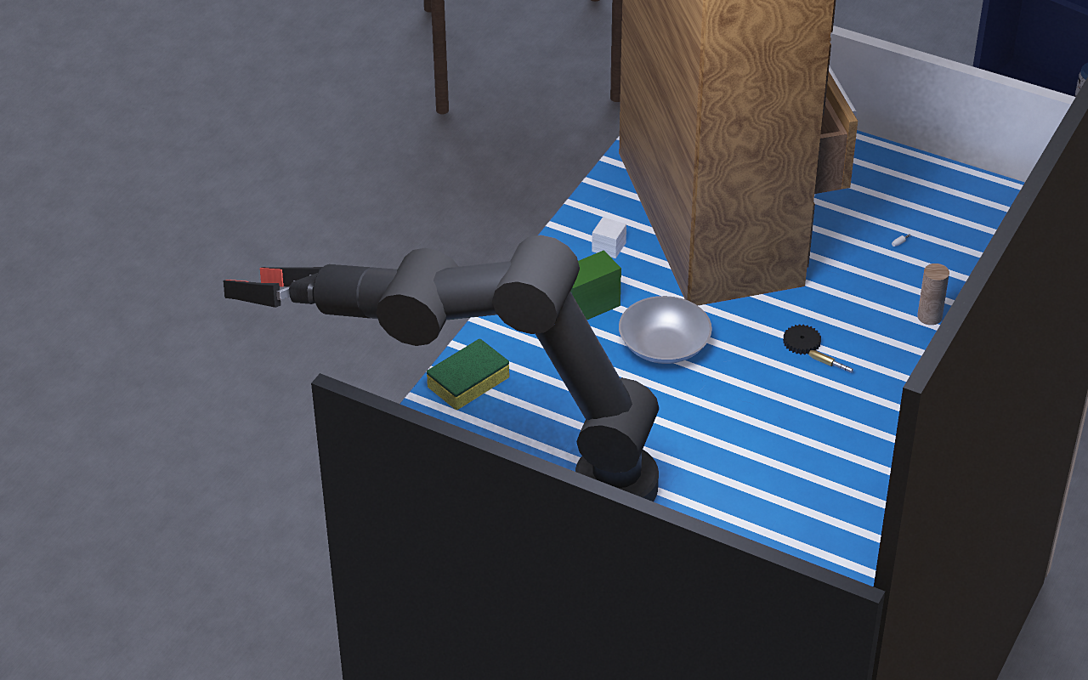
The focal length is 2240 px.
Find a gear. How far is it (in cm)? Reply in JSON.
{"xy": [801, 339], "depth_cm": 308.4}
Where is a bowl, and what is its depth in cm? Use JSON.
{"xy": [665, 329], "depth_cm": 310.8}
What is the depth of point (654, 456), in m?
2.938
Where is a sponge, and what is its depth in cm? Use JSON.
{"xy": [467, 374], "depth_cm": 300.5}
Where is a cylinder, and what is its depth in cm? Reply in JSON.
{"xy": [933, 294], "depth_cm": 307.8}
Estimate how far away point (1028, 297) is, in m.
2.746
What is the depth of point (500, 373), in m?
3.023
